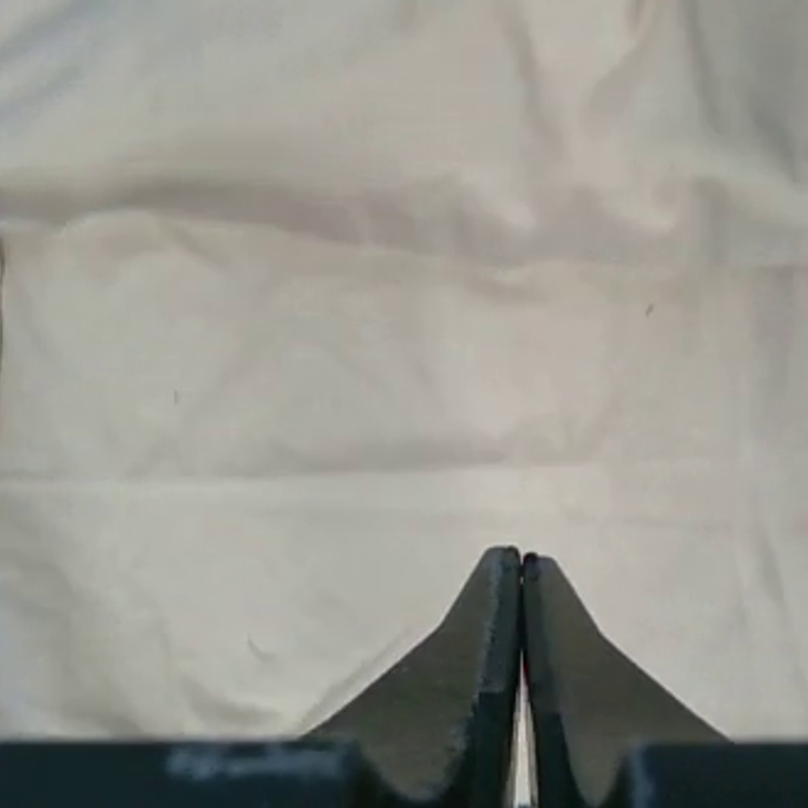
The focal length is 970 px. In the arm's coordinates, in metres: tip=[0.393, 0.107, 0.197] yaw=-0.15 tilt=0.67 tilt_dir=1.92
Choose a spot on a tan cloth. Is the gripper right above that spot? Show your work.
Tan cloth: at (629, 214)
Where the gripper would land: (723, 349)
Error right in the image ≈ -0.032 m
Error up in the image ≈ 0.043 m
Image right, in the arm's axes = (cos(yaw), sin(yaw)) = (cos(-0.15), sin(-0.15)) = (0.989, -0.149)
Image up, in the arm's axes = (-sin(yaw), cos(yaw)) = (0.149, 0.989)
Move = error right × image right + error up × image up = -0.032 × (0.989, -0.149) + 0.043 × (0.149, 0.989) = (-0.025, 0.047) m
New position = tip + move = (0.393, 0.107) + (-0.025, 0.047) = (0.368, 0.154) m
Length of the move = √((-0.025)² + 0.047²) = 0.053 m
Lined up (within 0.02 m)? 0.053 ≥ 0.02, so no
